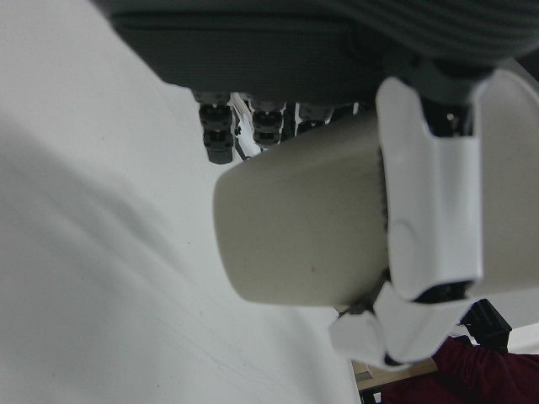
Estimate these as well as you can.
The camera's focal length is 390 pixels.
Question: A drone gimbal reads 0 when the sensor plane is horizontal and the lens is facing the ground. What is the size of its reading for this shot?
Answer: 78 deg

